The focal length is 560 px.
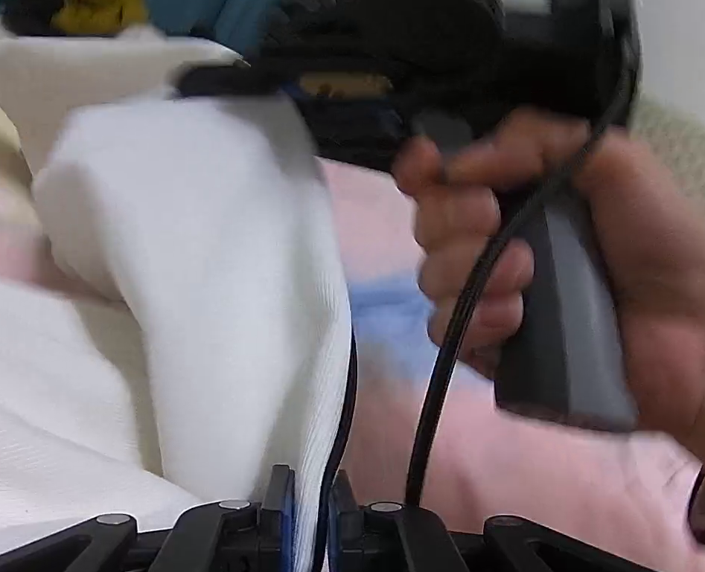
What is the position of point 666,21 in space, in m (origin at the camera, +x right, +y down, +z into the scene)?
(1.005, -0.861, 1.420)

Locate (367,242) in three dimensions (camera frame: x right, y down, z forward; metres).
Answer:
(0.014, -0.040, 0.516)

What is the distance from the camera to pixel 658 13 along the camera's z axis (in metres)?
1.436

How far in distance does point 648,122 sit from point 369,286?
4.502 feet

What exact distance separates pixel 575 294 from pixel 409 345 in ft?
0.716

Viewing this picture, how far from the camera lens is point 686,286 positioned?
0.162m

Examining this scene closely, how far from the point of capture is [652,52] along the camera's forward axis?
57.74 inches

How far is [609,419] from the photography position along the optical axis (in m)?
0.153

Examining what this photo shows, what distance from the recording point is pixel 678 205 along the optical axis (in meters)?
0.161

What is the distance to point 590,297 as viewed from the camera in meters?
0.167

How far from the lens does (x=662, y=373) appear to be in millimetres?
163

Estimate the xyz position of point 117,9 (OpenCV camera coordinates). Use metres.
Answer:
(-0.506, -0.636, 1.055)

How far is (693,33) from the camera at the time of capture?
1.362 meters

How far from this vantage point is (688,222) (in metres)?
0.160
